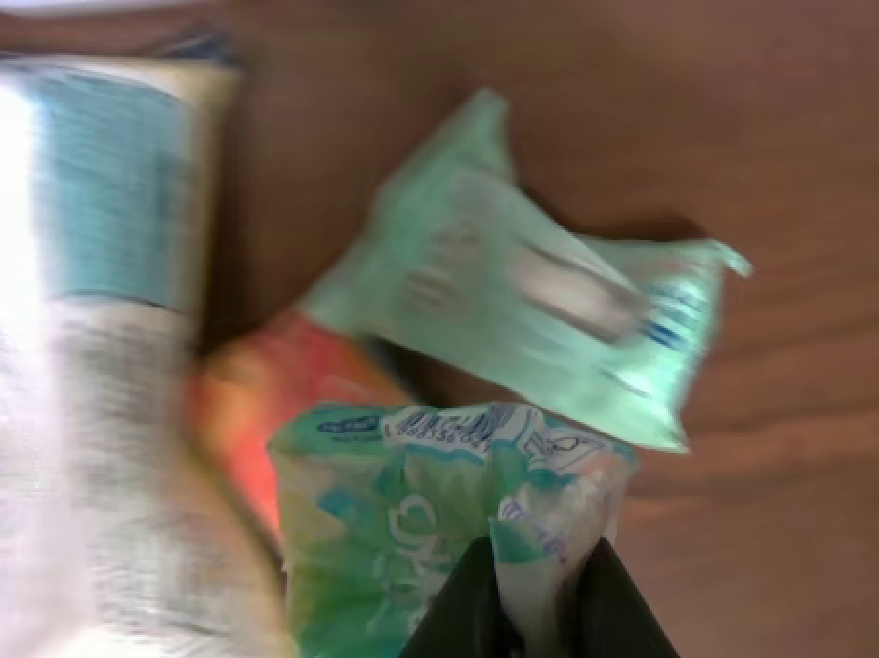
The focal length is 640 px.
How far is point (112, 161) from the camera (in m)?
0.145
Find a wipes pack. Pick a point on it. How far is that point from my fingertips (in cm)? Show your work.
Where the fingertips would meet: pixel (522, 576), depth ≈ 9.5 cm
Wipes pack: pixel (569, 315), depth ≈ 17.9 cm
Forward = object depth - fingertip depth = 17.9 - 9.5 = 8.4 cm
Right of the fingertips ≈ 1.2 cm
Down from the fingertips ≈ -4.4 cm
Total distance = sqrt(forward^2 + right^2 + down^2) = sqrt(8.4^2 + 1.2^2 + (-4.4)^2) = 9.6 cm
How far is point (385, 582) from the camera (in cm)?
11.1
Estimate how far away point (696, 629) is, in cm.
20.6
